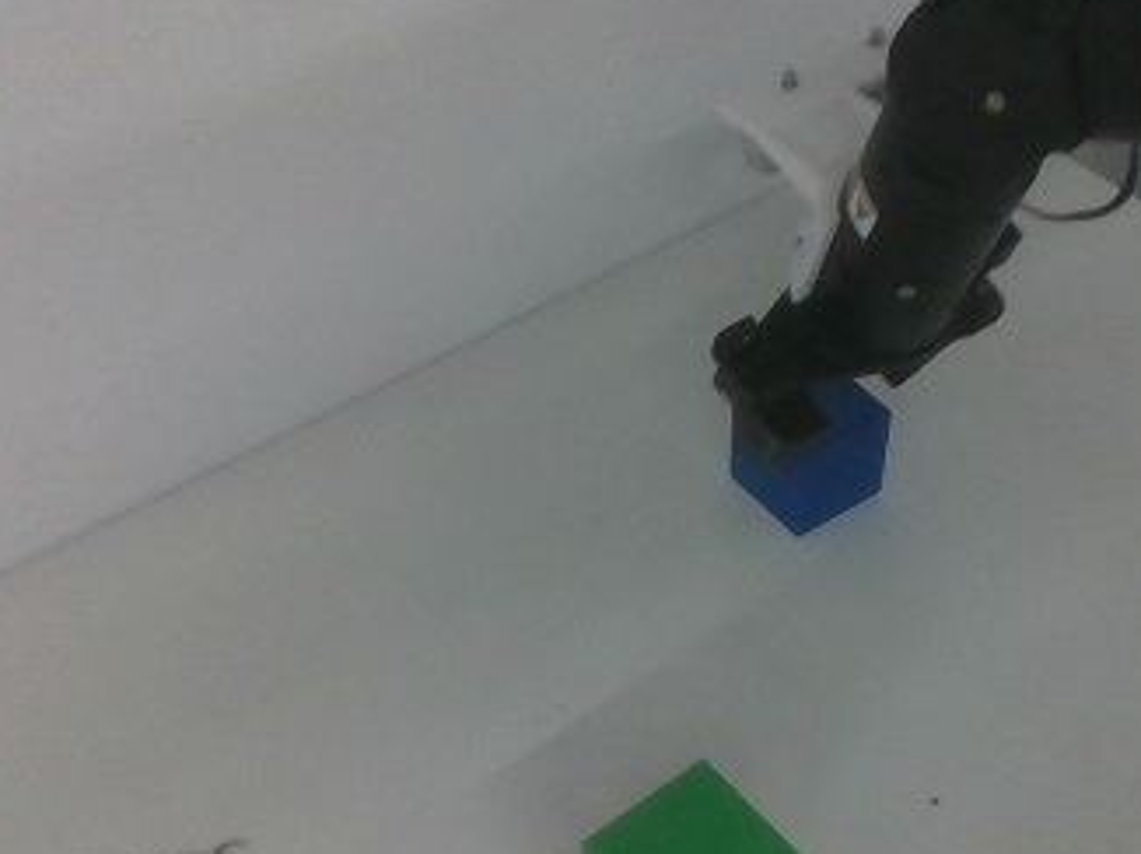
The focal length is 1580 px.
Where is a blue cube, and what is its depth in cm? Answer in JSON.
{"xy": [813, 481], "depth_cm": 69.8}
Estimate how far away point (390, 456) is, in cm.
76.9
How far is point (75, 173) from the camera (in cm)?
63.1
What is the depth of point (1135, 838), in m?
0.613
